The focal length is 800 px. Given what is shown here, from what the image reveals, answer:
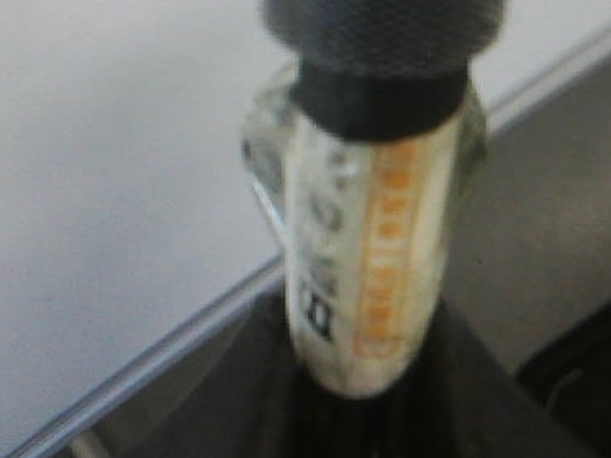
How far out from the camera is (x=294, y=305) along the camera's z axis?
84mm

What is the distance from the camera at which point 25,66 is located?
7.85 inches

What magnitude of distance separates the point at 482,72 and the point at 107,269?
14.0 cm

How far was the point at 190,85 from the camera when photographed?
0.222 metres

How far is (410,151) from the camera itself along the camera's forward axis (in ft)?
0.207

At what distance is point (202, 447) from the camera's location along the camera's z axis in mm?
78

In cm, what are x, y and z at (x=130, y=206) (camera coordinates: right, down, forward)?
(-5.3, -0.7, 24.8)

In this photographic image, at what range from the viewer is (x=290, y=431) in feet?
0.305

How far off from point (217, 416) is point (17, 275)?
185 millimetres

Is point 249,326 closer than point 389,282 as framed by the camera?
No

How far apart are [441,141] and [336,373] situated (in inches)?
1.25

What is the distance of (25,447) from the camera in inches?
12.74

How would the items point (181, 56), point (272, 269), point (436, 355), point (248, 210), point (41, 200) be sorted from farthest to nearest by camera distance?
point (272, 269) → point (248, 210) → point (41, 200) → point (181, 56) → point (436, 355)

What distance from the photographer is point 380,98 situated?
6.0 cm

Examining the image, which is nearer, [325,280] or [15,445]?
[325,280]

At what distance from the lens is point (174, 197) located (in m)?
0.252

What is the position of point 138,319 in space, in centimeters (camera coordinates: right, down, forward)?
(-5.8, 3.2, 29.1)

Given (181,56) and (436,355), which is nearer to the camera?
(436,355)

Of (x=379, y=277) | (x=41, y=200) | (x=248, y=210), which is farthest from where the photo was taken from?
(x=248, y=210)

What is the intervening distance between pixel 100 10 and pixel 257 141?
0.416 feet

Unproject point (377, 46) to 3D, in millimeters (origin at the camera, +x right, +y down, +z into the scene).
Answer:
(5, -13, 55)

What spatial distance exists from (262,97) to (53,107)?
0.142 m
